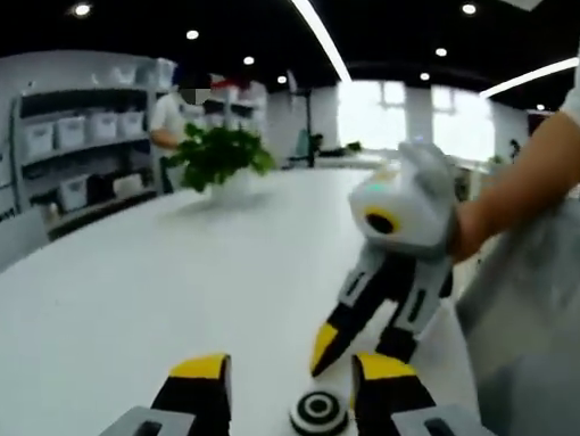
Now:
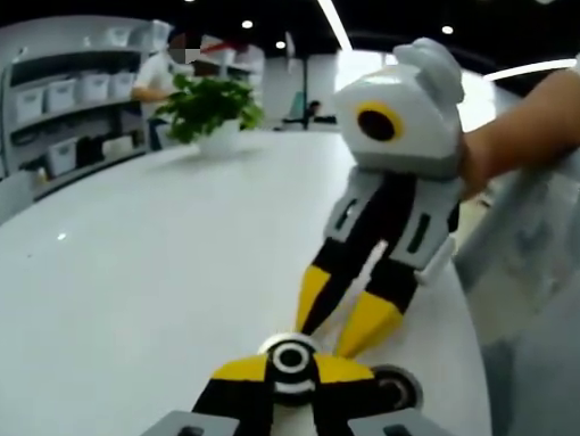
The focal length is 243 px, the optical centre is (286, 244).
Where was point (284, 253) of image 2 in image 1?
[305, 311]
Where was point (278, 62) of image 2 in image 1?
[280, 97]
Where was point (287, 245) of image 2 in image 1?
[306, 303]
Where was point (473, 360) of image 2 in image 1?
[469, 395]
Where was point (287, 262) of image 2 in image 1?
[307, 320]
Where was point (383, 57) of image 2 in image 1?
[382, 86]
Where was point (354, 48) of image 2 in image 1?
[353, 79]
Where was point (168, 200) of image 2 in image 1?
[189, 254]
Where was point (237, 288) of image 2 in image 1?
[266, 347]
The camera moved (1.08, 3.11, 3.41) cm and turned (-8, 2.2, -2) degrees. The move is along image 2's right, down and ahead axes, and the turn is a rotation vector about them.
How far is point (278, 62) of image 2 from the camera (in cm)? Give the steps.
In image 1: (280, 97)
Lens distortion: too large to triangulate
Depth by eye ≈ 402.2 cm
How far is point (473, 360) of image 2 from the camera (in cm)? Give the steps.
In image 1: (469, 395)
Lens distortion: too large to triangulate
Depth by eye ≈ 12.5 cm
